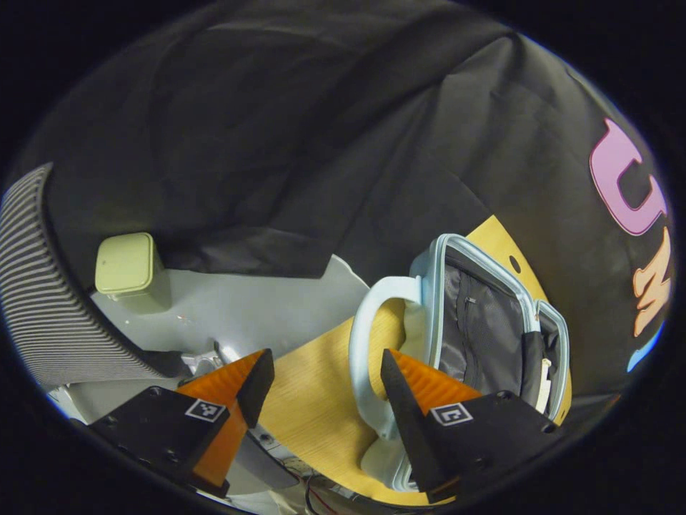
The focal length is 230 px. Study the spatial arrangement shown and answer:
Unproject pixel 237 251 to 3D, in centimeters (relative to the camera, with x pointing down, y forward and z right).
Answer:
(-2.6, 75.6, -37.6)

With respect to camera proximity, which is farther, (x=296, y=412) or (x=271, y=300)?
(x=271, y=300)

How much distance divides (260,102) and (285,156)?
0.18m

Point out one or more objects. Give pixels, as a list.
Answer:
- white bottle (545, 383)
- suitcase (483, 329)
- pale green bin (129, 272)

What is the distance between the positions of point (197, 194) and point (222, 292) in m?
0.48

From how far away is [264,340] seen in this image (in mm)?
770

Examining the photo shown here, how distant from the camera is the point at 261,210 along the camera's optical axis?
2.074 ft

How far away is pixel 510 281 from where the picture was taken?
282 millimetres

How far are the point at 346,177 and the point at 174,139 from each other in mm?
494

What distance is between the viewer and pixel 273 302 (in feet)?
2.85

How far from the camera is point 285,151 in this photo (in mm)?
461

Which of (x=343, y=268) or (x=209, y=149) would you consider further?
(x=343, y=268)

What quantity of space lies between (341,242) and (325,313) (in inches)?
14.63

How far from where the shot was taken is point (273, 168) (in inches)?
19.50

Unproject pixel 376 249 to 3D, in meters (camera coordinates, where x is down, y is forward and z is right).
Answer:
(-0.037, 0.967, 0.142)

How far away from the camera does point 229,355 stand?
0.68m

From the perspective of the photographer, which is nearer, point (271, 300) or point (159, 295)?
point (159, 295)

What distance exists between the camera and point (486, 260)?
10.65 inches
